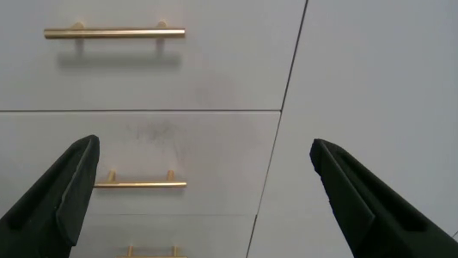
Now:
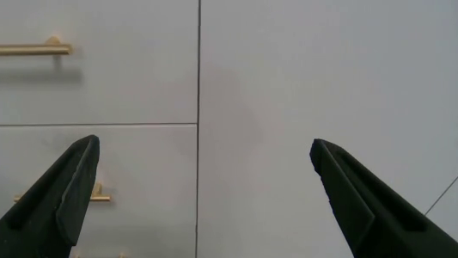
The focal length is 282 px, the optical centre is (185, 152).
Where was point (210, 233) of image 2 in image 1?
[267, 223]
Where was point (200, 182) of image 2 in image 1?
[270, 170]
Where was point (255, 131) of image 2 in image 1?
[334, 118]
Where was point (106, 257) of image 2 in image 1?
[159, 248]
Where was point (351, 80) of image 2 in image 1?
[436, 68]
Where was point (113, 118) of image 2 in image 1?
[201, 104]
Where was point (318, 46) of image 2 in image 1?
[412, 34]
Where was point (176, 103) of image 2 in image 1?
[265, 90]
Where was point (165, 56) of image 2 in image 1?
[265, 42]
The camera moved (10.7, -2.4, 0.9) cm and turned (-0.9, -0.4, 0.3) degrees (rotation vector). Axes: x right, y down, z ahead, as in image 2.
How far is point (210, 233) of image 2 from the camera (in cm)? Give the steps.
Same point in image 1: (267, 223)
Lens distortion: small
Corrected for the turn = (267, 223) rotated by (0.9, 0.4, -0.3) degrees = (269, 218)
Parallax in x = 269 - 210 = 59 px
Pixels from centre = 269 - 185 = 84 px
Depth = (focal length * move right - pixels from centre * move ahead) / parallax = (282 * 10.7 - 84 * 0.9) / 59 = (3017.4 - 75.6) / 59 = 2941.8 / 59 = 49.9 cm
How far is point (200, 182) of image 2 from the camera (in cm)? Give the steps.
Same point in image 1: (270, 170)
Lens distortion: small
Corrected for the turn = (270, 170) rotated by (0.9, 0.4, -0.3) degrees = (272, 165)
Parallax in x = 272 - 200 = 72 px
Pixels from centre = 272 - 185 = 87 px
Depth = (focal length * move right - pixels from centre * move ahead) / parallax = (282 * 10.7 - 87 * 0.9) / 72 = (3017.4 - 78.3) / 72 = 2939.1 / 72 = 40.8 cm
